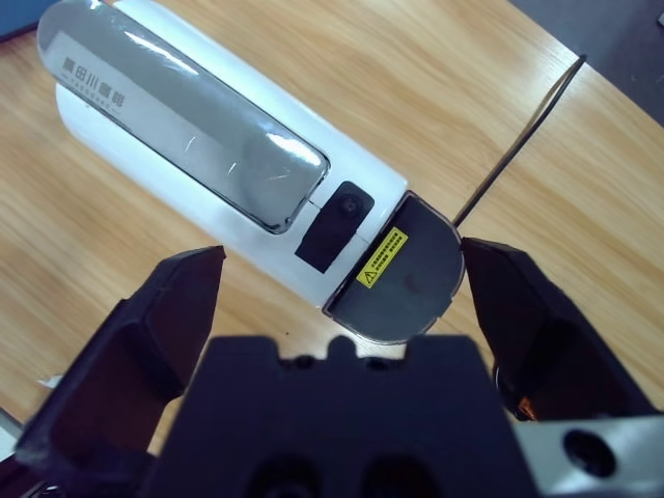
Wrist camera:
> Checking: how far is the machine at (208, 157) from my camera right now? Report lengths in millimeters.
Roughly 160 mm
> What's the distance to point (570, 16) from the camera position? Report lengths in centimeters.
Roughly 113.1 cm
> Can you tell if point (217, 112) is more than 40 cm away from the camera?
No
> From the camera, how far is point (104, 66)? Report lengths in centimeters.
Roughly 15.5 cm
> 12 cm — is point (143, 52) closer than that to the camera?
No
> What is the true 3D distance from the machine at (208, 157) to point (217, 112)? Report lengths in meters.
Roughly 0.023 m
